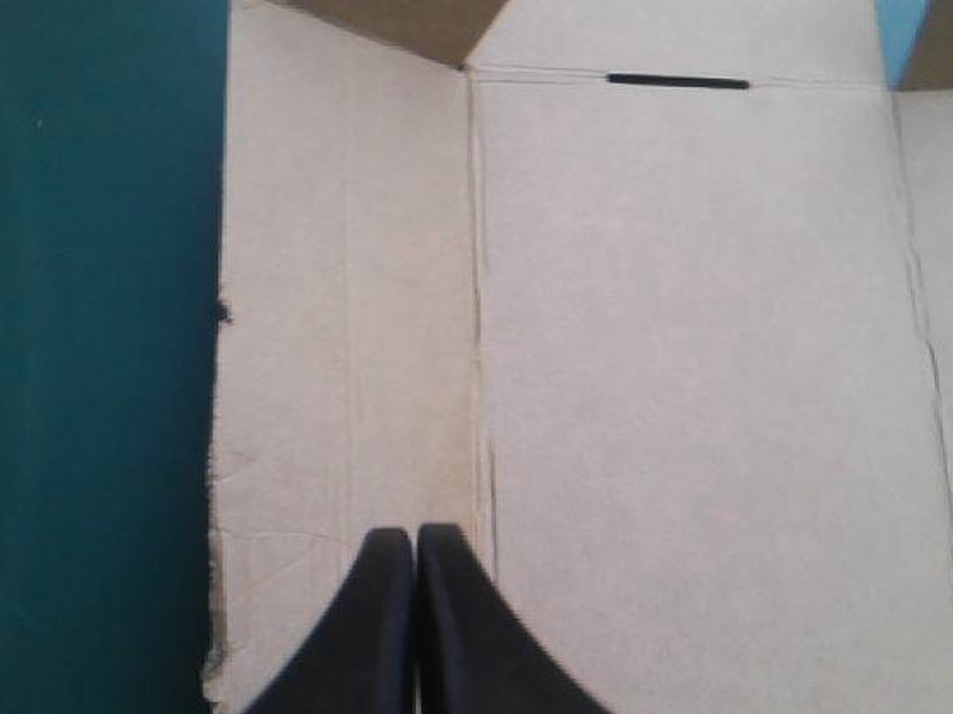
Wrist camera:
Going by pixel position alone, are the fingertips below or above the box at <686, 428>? below
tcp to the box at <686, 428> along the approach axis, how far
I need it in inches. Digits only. 7.0
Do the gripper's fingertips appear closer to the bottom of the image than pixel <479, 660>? no
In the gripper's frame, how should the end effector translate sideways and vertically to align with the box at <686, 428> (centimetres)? 10.2 to the right, 5.9 down
